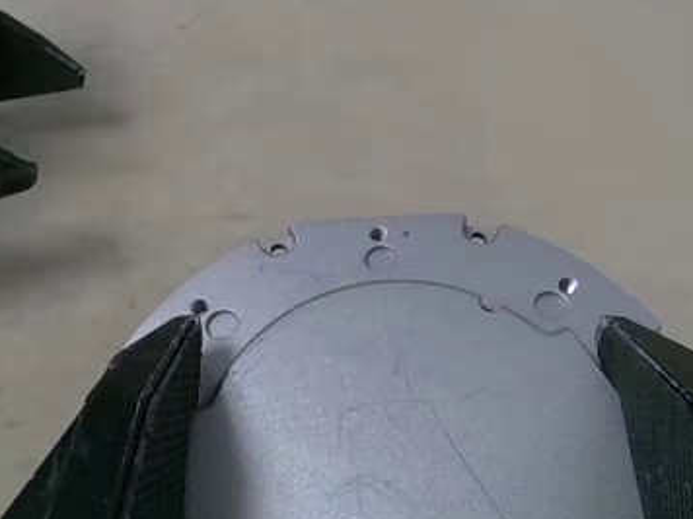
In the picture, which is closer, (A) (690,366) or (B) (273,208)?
(A) (690,366)

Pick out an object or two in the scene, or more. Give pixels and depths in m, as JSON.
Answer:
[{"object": "lid", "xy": [415, 486], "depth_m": 0.091}]

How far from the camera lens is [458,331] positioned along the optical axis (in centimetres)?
10.4

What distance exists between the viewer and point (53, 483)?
7.0 centimetres

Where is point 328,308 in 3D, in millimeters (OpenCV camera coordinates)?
(-3, 7, 108)

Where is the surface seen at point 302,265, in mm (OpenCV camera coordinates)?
(-6, 1, 113)

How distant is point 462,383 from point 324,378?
0.018 m

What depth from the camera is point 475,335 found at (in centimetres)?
10.4

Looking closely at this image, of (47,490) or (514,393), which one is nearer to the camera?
(47,490)

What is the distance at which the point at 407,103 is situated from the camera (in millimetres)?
205

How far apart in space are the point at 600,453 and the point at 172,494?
0.050 m

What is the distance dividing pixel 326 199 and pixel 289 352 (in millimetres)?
84

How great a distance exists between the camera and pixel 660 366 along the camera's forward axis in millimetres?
87

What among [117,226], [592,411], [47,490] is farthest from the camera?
[117,226]

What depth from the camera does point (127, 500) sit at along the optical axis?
69 mm

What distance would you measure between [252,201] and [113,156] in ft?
0.138

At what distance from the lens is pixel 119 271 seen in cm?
16.8

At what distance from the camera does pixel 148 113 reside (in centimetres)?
20.9
